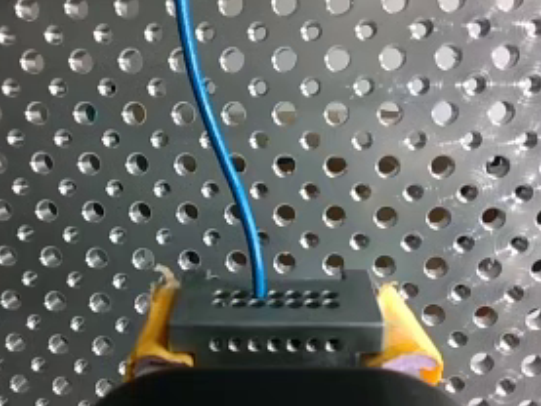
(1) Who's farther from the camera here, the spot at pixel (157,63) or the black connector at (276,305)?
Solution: The spot at pixel (157,63)
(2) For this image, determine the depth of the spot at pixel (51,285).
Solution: 25.2 cm
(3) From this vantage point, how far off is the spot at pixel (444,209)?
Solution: 23.3 cm
